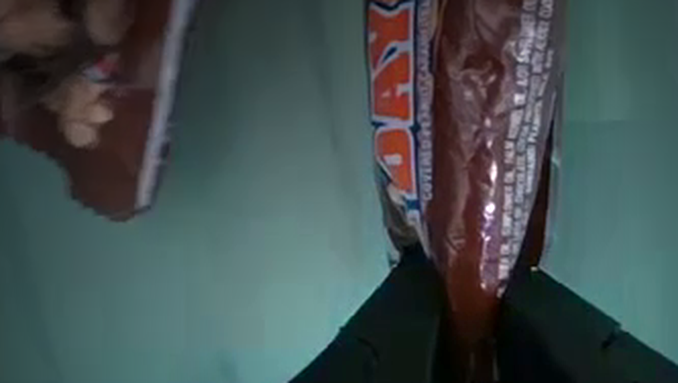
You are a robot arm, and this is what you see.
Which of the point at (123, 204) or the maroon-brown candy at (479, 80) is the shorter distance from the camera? It's the maroon-brown candy at (479, 80).
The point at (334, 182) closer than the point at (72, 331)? yes
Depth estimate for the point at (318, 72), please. The camera is 5.0 in from the point at (318, 72).
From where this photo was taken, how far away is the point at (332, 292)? Maybe 5.5 in.
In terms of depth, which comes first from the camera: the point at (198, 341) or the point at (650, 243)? The point at (650, 243) is closer to the camera.
